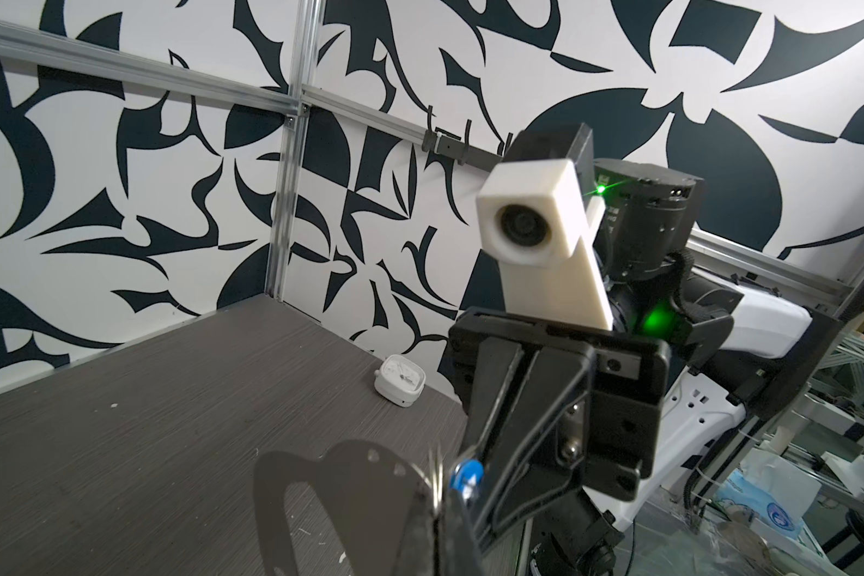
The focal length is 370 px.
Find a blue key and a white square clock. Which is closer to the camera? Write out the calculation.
Blue key: pixel (466, 478), depth ~ 12.5 cm
White square clock: pixel (399, 381), depth ~ 71.5 cm
Compare the depths: 12.5 < 71.5
Answer: blue key
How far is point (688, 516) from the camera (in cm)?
68.6
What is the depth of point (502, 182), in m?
0.132
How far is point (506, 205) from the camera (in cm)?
13.1
